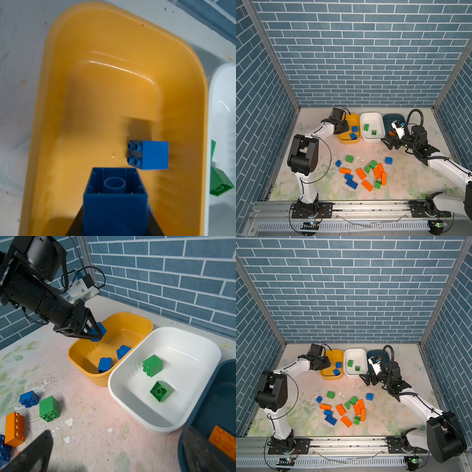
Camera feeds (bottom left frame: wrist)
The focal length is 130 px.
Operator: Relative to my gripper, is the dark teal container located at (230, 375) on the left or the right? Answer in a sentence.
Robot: Aligning the TCP with the dark teal container located at (230, 375) requires a shift to the right.
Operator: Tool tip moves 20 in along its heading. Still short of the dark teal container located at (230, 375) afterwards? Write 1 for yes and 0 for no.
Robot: 0
